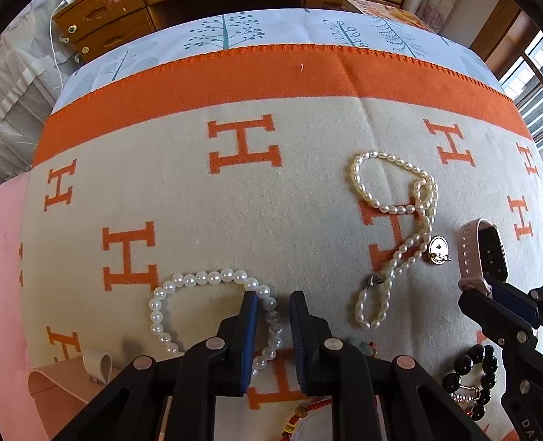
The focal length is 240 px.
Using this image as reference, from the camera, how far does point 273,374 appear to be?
11.4 cm

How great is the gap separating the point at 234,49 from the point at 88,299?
0.792 feet

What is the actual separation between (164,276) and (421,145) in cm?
20.4

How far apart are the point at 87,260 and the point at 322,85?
223 millimetres

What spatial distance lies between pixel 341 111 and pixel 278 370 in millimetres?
177

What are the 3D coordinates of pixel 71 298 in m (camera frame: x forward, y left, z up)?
(0.125, 0.153, -0.056)

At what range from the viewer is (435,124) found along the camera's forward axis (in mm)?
157

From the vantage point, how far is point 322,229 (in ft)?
0.443

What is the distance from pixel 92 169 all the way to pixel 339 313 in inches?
8.31

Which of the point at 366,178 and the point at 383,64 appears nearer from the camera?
the point at 366,178

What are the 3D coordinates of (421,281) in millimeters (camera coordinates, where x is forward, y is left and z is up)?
(126, -96, -37)

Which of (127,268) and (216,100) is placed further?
(216,100)

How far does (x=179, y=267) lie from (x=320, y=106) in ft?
0.482

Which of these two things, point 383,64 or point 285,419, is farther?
point 383,64

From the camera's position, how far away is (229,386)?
61 millimetres

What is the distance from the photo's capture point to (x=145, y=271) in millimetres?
130

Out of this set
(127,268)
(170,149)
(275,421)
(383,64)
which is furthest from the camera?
(383,64)

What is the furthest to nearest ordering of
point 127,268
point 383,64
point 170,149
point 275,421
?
point 383,64, point 170,149, point 127,268, point 275,421

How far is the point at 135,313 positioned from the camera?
123 millimetres

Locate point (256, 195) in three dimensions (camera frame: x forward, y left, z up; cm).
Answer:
(14.1, 0.9, 1.5)

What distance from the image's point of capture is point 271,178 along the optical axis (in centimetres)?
14.3

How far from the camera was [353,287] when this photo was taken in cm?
12.6

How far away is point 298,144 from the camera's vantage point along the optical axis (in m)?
0.149
